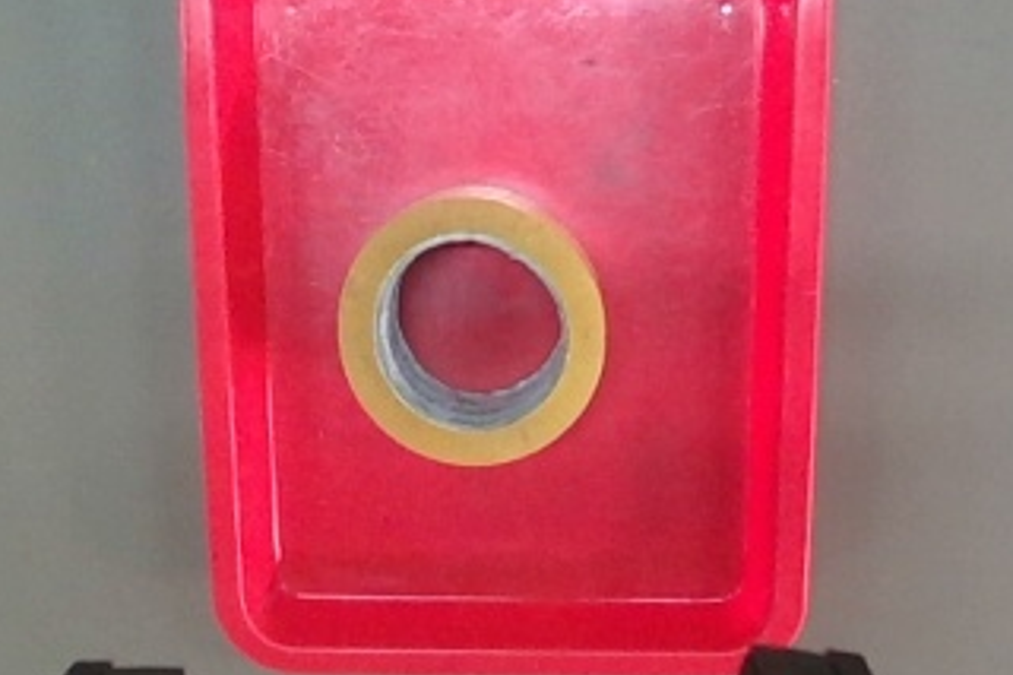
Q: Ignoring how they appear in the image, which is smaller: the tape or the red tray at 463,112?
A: the tape
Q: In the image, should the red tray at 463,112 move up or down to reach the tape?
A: down
